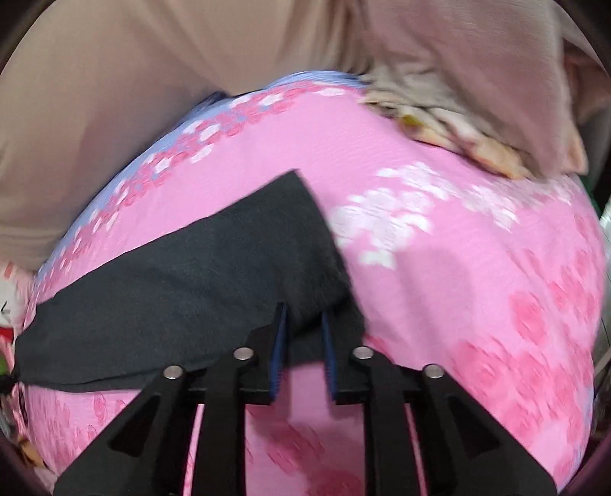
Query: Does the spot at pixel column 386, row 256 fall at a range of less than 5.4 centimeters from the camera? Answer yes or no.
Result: no
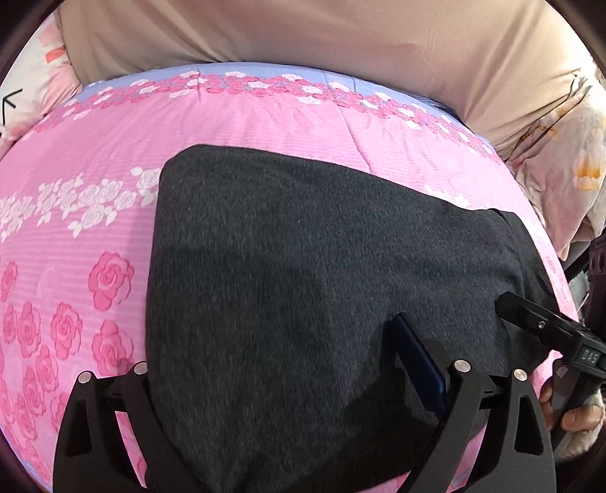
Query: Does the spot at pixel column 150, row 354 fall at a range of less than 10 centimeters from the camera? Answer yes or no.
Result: yes
